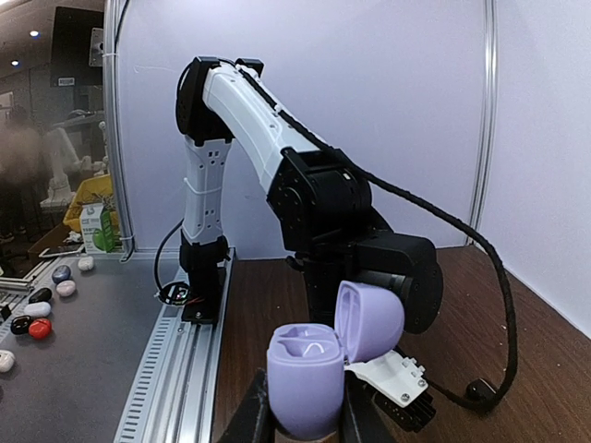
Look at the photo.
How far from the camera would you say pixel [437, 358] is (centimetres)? 44.4 centimetres
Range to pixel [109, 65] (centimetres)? 59.8 centimetres
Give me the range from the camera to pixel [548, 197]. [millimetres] 579 millimetres
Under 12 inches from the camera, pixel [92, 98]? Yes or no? no
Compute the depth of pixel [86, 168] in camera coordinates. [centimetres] 108.1 centimetres
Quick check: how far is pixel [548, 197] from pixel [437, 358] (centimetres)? 48.0 centimetres
